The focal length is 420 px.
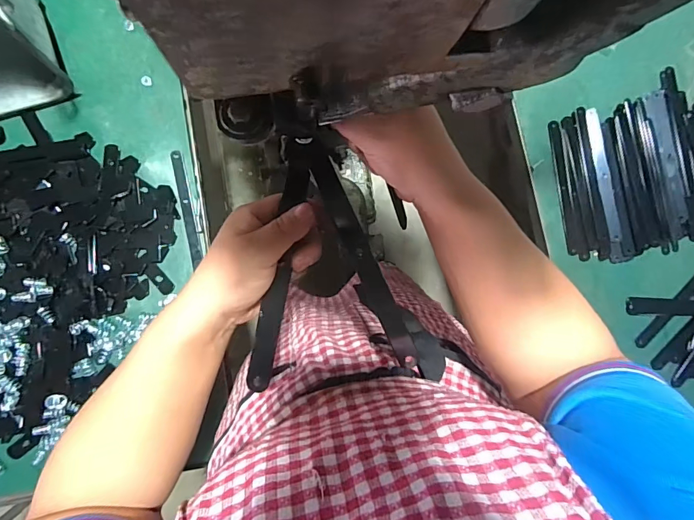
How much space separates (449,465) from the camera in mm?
232

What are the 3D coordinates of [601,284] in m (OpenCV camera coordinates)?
(0.379, 0.036, 0.627)

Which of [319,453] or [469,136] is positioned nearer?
[319,453]

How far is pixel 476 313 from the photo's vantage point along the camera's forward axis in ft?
1.11

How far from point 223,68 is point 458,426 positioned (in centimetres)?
23.7

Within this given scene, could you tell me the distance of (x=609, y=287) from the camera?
0.63 m

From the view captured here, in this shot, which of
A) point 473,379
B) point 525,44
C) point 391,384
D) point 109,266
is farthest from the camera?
point 109,266

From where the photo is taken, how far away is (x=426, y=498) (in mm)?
213

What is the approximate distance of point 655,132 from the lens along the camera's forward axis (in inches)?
24.50

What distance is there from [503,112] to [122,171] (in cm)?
53.7

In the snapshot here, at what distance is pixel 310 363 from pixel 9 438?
1.357ft

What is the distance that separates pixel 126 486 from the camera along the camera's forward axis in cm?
30.7

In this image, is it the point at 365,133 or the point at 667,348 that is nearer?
the point at 365,133

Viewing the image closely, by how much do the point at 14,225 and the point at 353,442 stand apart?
521mm

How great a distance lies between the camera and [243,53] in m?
0.11

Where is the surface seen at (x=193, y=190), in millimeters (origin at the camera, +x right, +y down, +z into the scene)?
(-205, -93, 563)

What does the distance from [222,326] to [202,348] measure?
0.075ft

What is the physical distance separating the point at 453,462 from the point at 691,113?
0.69 meters

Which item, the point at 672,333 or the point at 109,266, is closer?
the point at 109,266

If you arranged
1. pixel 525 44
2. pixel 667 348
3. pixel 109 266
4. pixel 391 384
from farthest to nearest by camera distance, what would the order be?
pixel 667 348
pixel 109 266
pixel 391 384
pixel 525 44

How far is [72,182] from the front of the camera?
1.768ft

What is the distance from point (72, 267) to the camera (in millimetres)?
532

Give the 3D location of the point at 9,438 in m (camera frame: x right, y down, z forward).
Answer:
(-0.417, 0.221, 0.521)
